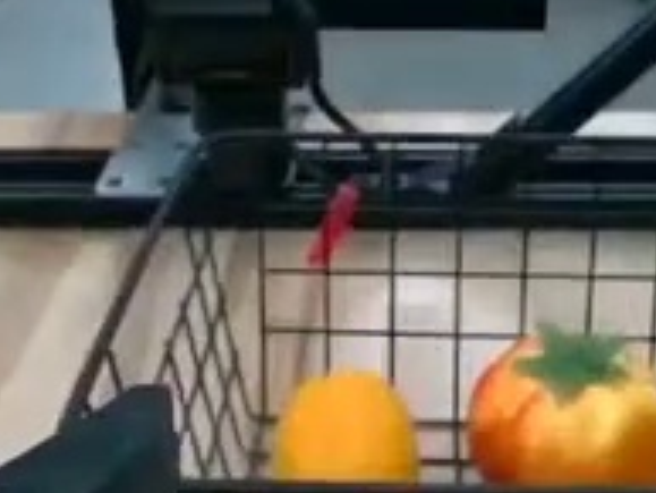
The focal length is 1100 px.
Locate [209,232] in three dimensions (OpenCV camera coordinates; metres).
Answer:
(-0.069, -0.008, 0.645)

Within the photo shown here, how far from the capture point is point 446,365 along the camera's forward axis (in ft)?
1.716

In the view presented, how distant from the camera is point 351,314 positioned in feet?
1.853

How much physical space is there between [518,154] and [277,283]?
0.523 feet

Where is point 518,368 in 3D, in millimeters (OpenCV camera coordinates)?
(71, 45, 406)

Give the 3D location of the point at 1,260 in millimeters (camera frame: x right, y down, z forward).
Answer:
(-183, 8, 623)

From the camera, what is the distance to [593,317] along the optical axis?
55.4cm

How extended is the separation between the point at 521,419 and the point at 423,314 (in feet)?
0.572

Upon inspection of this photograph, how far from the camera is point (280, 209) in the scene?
25.33 inches

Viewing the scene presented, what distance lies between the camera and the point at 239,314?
0.567 m

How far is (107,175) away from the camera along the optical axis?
668 mm

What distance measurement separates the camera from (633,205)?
64.2 centimetres

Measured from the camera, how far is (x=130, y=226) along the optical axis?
2.143 feet

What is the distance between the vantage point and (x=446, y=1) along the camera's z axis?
93.5 centimetres
